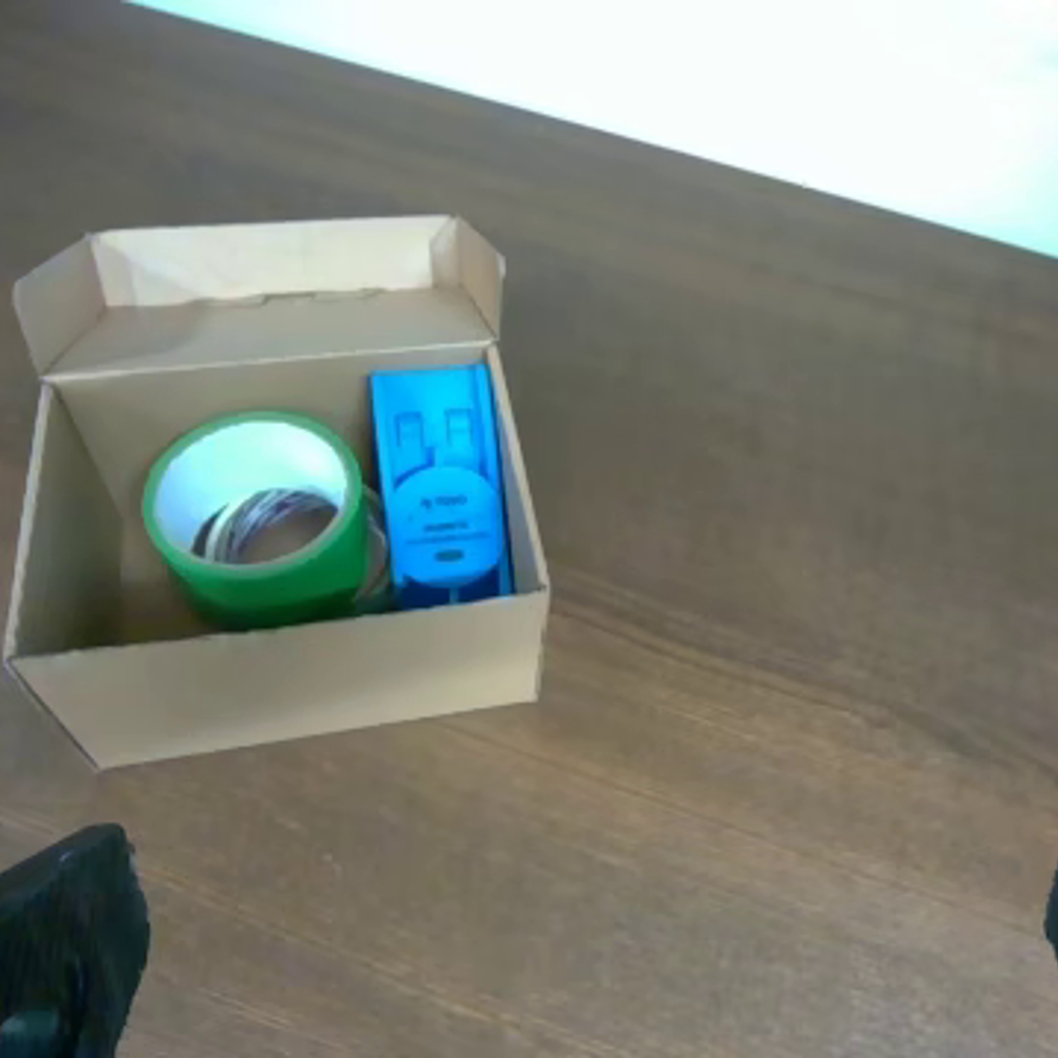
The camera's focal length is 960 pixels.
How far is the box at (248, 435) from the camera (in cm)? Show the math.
Real size ≈ 24.1 cm
Opposite edges: (218, 228), (294, 737)
Size in the image = √((294 − 218)² + (737 − 228)²) = 515 px
Distance from the camera = focal length × real size ÷ size in the image = 960 × 24.1 ÷ 515 = 44.9 cm
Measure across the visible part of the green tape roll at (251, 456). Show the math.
Real size ≈ 9.1 cm
Opposite edges: (145, 520), (365, 520)
Size in the image = 365 − 145 = 220 px
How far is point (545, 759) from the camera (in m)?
0.430
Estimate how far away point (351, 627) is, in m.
0.355
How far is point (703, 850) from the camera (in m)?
0.414
